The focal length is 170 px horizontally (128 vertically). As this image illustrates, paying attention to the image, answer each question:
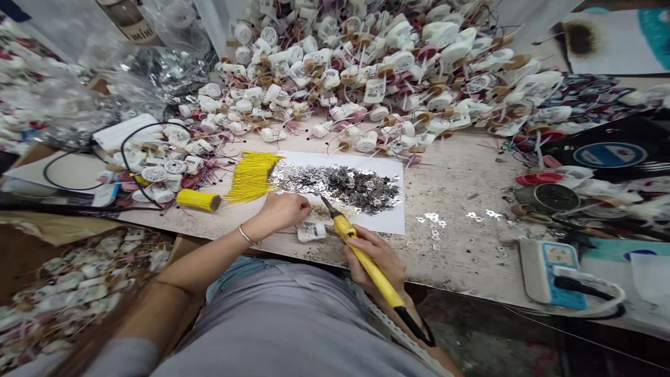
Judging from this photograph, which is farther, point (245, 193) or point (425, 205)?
point (425, 205)

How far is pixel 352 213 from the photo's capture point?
0.37 m

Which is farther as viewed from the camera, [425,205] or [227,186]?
[425,205]

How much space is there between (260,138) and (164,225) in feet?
1.17

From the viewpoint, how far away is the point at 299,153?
0.39 metres

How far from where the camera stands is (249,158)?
0.36 metres

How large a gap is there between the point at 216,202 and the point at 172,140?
204 mm

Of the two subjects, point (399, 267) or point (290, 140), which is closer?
point (399, 267)

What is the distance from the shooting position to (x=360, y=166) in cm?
40.5

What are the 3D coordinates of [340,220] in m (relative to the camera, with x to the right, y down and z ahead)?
(0.006, 0.064, 0.268)

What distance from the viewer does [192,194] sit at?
0.898ft

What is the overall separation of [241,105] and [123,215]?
45.1 cm

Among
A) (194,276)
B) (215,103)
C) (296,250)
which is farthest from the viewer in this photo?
(215,103)

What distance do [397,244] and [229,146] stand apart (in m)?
0.47

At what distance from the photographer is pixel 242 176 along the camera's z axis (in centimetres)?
33.3

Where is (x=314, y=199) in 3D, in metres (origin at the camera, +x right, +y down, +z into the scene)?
(-0.043, 0.032, 0.360)

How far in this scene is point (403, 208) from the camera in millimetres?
390

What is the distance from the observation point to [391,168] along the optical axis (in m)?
0.42

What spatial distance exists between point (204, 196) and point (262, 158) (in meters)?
0.17

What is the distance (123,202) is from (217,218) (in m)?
0.24

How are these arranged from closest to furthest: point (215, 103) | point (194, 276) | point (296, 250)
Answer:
1. point (194, 276)
2. point (296, 250)
3. point (215, 103)

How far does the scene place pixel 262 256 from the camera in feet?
1.25

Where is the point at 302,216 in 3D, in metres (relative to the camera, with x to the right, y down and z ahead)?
(-0.055, 0.064, 0.288)
